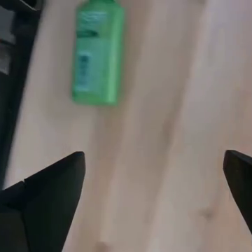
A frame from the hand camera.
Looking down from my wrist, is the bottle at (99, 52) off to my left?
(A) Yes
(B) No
A
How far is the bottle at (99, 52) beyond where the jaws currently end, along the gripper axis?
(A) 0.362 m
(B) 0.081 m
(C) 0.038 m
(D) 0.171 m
B
